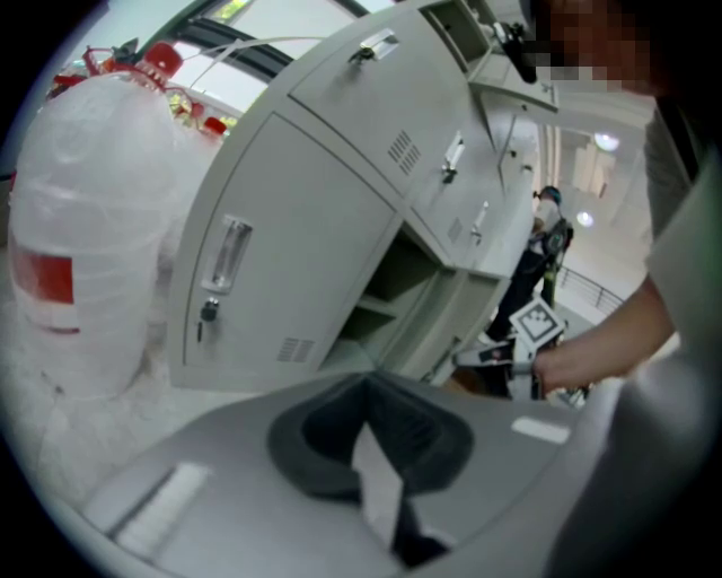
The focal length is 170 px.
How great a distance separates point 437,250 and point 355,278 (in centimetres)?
26.4

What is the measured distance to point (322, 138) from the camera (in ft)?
0.620

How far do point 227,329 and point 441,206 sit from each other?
0.524 m

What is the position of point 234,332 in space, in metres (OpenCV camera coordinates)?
(-0.216, 0.071, 0.243)

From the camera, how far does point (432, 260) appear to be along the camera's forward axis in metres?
0.499

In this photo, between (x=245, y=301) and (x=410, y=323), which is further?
(x=410, y=323)

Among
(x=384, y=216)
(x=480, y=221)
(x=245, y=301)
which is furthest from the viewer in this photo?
(x=480, y=221)

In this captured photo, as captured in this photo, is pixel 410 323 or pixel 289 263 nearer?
pixel 289 263

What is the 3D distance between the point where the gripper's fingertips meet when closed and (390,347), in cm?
48.0

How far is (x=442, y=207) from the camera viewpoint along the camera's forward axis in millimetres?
384

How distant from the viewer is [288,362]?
0.335 meters

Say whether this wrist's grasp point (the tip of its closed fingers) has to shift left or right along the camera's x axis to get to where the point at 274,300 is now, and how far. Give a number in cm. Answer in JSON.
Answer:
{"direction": "left", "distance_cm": 15.3}

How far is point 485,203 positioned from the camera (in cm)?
50.3

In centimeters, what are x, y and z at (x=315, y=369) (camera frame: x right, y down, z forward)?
(-11.6, 19.7, 39.1)

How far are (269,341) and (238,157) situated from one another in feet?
0.968

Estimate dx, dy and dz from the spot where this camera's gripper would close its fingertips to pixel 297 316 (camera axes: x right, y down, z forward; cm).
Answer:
(-12.8, -0.4, 19.1)

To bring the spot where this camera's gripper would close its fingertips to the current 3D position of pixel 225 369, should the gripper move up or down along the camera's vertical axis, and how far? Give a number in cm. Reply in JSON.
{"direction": "down", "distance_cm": 9.9}

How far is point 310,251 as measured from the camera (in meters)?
0.262

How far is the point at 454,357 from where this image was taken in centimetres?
28.3

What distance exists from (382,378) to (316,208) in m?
0.239

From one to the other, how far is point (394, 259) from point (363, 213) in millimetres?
387

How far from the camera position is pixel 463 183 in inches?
15.32

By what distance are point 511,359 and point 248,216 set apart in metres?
0.438

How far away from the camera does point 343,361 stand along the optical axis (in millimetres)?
515

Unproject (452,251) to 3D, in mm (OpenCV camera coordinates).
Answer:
(290, -125, 500)

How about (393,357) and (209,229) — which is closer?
(209,229)

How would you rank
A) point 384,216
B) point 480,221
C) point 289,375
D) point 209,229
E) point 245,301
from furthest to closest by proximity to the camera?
point 480,221 > point 289,375 > point 384,216 > point 245,301 > point 209,229
